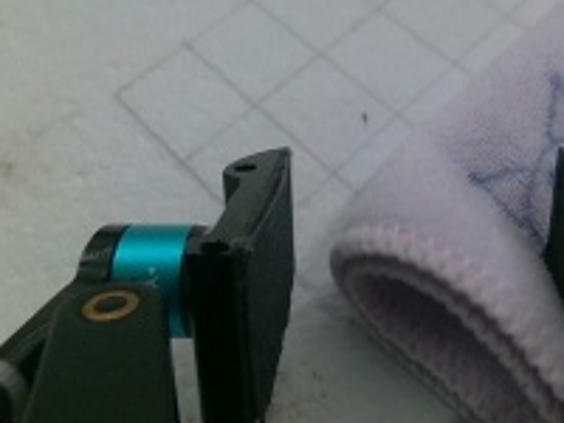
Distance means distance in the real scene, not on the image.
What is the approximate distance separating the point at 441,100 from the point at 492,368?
0.064m

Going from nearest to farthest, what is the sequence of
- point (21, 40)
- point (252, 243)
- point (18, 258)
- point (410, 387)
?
point (252, 243), point (410, 387), point (18, 258), point (21, 40)

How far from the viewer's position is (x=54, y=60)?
143 mm

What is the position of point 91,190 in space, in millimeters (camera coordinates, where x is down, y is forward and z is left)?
(-4, 128, 37)

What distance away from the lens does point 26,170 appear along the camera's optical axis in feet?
0.429

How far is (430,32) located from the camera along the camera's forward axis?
13.8 centimetres

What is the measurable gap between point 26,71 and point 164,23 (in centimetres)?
3.2

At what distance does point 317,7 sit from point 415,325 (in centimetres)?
8.6

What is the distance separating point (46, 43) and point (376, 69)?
0.075m

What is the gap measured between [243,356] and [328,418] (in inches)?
1.51

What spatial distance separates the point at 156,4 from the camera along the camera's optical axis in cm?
14.8

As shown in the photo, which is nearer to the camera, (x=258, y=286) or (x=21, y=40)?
(x=258, y=286)

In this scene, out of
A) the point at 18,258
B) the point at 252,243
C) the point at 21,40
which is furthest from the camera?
the point at 21,40

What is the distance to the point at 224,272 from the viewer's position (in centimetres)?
7.1

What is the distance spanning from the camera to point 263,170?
0.090 m

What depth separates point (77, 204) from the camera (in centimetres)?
12.6

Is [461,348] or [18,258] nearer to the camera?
[461,348]

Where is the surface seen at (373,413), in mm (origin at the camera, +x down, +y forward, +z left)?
(34, 104, -16)

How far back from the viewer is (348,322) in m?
0.109

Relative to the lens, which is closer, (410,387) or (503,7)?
(410,387)

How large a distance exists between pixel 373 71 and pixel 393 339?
6.4cm

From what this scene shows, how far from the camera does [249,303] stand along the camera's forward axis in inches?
2.85

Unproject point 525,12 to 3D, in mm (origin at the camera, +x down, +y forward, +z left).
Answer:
(-48, 138, -59)
